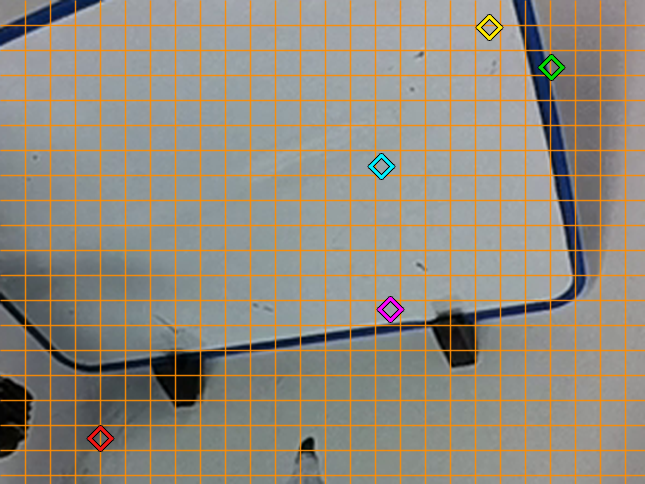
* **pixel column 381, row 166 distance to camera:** 30.3 cm.
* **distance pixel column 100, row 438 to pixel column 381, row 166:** 25.2 cm.
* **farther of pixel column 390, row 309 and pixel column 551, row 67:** Pixel column 551, row 67.
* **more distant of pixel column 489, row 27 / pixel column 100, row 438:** Pixel column 100, row 438.
